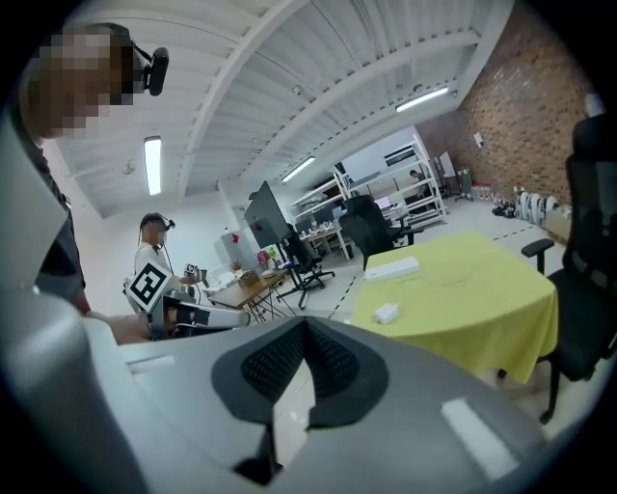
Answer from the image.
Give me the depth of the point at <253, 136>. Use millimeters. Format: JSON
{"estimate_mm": 2138}
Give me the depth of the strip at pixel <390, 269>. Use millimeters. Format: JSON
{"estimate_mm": 538}
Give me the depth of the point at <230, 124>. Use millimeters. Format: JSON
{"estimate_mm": 1640}
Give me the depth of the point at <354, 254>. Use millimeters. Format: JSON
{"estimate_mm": 3166}
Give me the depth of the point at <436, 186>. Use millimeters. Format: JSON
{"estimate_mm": 2218}
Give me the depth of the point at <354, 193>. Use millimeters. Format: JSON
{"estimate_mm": 3906}
